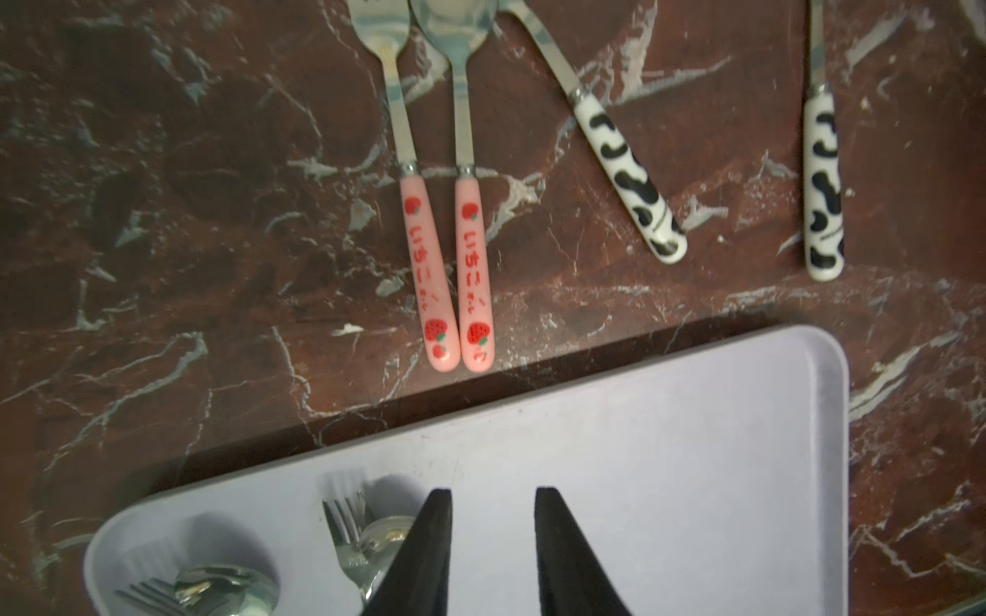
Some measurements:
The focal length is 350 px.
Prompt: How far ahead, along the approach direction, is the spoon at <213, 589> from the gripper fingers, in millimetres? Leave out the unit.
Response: 21

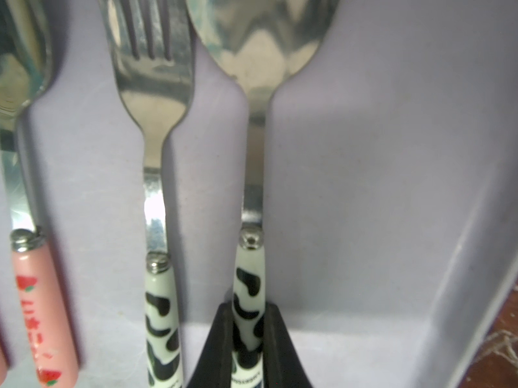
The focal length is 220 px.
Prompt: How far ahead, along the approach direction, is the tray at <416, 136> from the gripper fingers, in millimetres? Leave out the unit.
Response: 6

